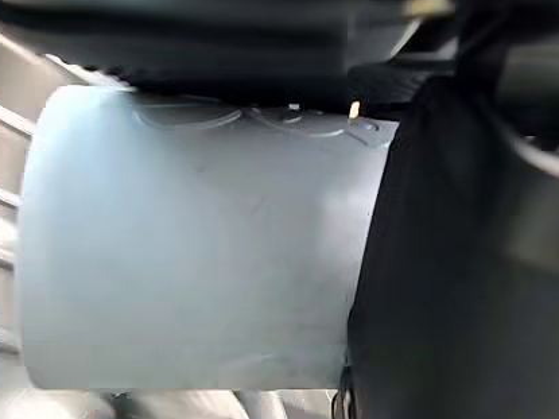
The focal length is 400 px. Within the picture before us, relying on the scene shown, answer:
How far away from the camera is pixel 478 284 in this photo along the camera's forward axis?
0.05 meters

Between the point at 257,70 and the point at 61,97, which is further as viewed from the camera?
the point at 61,97

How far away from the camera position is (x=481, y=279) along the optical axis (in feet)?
0.15

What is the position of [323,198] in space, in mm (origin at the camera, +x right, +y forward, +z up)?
(9, 78, 2)

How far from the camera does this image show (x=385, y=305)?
6.1 cm

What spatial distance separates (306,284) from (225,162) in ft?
0.09

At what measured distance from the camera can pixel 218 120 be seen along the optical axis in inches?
3.21

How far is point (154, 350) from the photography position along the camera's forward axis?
0.245ft

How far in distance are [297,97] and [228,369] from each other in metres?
0.06

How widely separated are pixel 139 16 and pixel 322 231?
0.05 m

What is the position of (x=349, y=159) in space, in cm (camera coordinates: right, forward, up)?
(1.4, 8.2, 1.0)

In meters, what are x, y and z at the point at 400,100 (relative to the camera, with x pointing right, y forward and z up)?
(0.024, 0.078, 0.021)

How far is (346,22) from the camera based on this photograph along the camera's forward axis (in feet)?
0.17

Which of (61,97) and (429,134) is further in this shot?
(61,97)

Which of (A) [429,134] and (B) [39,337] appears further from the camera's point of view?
(B) [39,337]

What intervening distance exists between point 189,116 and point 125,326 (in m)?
0.04

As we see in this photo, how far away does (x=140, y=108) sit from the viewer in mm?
81

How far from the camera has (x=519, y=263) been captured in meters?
0.04

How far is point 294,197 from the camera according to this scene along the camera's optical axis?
0.08 metres

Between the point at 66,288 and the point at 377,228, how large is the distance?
56 millimetres
